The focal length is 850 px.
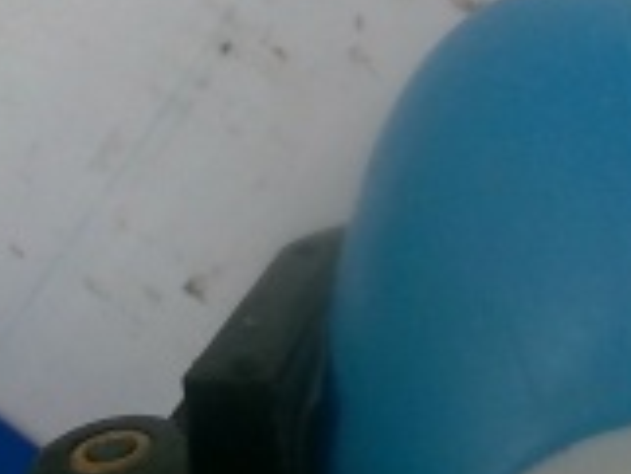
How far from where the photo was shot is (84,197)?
0.957 feet

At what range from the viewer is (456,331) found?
0.076m

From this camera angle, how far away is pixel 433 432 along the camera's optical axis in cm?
7.3

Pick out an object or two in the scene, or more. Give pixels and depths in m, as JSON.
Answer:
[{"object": "blue bottle", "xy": [629, 229], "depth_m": 0.074}]

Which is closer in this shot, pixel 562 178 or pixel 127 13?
pixel 562 178

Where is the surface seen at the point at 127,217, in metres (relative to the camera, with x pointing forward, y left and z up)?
(0.289, 0.057, 0.006)

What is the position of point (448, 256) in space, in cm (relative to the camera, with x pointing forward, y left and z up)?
(8.0, -1.3, -0.2)

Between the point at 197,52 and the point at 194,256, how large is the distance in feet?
0.209

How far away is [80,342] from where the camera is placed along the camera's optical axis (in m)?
0.298

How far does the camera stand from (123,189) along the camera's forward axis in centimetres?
28.8

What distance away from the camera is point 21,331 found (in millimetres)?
302

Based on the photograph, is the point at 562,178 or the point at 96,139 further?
the point at 96,139

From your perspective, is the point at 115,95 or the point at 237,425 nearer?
the point at 237,425

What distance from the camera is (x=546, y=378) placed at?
0.069 meters

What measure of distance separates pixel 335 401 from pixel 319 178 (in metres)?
0.192

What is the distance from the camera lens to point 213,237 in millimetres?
283

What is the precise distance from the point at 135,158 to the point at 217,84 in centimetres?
3.5
